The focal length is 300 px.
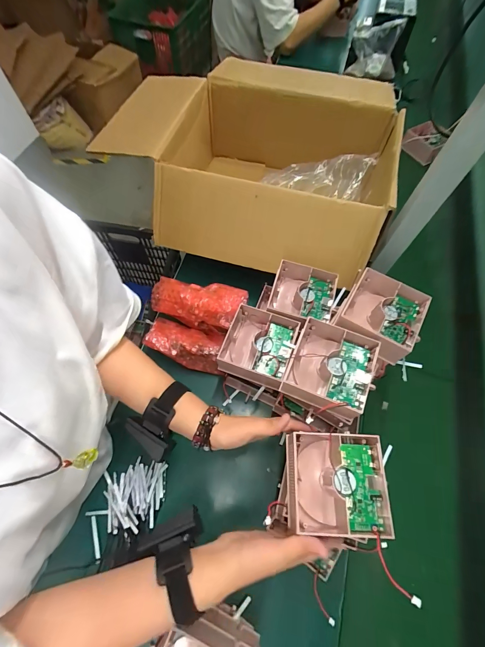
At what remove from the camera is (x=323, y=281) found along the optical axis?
51.0cm

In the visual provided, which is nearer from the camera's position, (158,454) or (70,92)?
(158,454)

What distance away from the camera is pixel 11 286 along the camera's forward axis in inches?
7.79

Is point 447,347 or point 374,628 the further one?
point 447,347

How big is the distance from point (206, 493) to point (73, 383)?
0.391 m

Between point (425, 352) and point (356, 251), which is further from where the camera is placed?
point (425, 352)

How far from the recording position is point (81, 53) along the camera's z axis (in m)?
1.842

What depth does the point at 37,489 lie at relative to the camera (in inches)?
9.11

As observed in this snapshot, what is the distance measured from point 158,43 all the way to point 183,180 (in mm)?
2284

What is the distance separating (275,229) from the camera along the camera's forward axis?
1.676 ft

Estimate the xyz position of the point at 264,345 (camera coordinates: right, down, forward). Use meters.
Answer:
(0.034, 0.033, 0.459)

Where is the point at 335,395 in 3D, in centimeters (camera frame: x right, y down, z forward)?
(11.7, 9.0, 37.8)

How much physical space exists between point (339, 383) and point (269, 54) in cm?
137.6

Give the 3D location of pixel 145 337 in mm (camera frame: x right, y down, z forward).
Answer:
(-172, 25, 539)

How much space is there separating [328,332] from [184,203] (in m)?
0.321

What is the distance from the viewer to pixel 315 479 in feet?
1.204

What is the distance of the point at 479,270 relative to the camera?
71.9 centimetres

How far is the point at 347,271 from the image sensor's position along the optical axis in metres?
0.568

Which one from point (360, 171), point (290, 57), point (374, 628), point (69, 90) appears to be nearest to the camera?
point (374, 628)

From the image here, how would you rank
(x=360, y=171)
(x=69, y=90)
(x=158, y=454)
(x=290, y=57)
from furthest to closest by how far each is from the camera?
1. (x=69, y=90)
2. (x=290, y=57)
3. (x=360, y=171)
4. (x=158, y=454)

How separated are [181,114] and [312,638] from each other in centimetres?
99.1

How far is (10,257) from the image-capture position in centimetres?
19.5

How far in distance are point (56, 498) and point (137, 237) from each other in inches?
41.93
